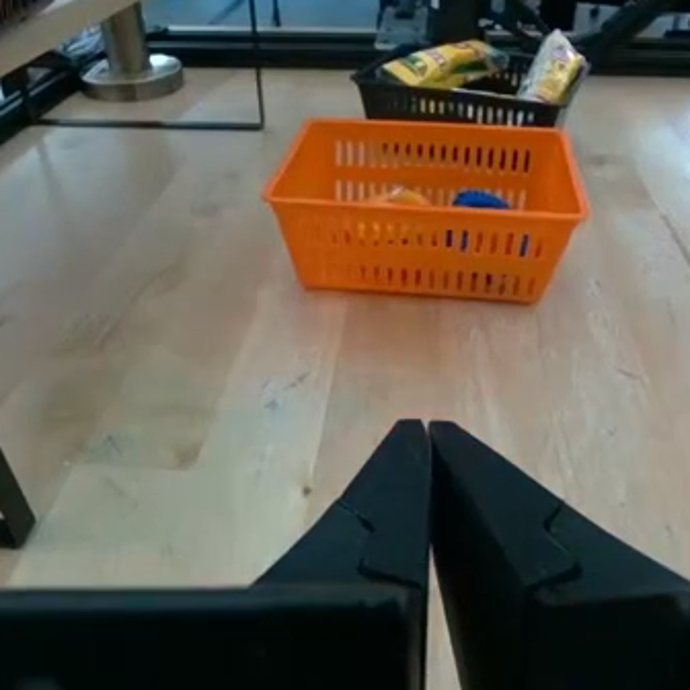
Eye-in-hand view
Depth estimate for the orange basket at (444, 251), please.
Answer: 33.1 centimeters
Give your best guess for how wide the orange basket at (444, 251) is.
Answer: 14.9 centimeters
